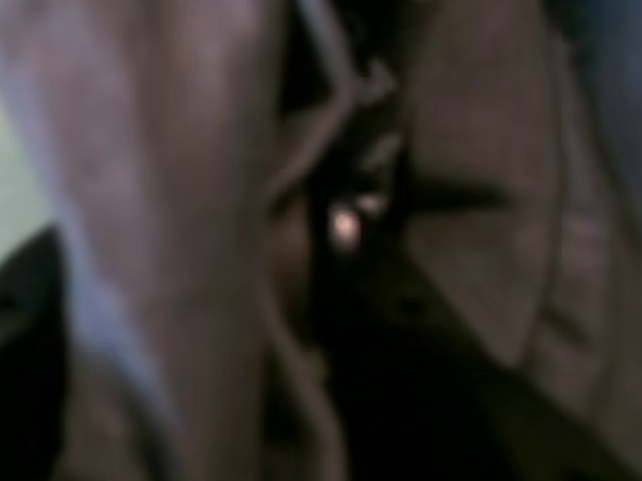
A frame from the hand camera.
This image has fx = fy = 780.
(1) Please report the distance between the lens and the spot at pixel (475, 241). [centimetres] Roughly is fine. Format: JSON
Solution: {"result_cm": 12}
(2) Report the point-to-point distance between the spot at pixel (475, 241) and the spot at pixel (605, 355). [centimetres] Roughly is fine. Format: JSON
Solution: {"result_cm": 3}
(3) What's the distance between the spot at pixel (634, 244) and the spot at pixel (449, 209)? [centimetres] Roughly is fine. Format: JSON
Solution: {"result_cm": 3}
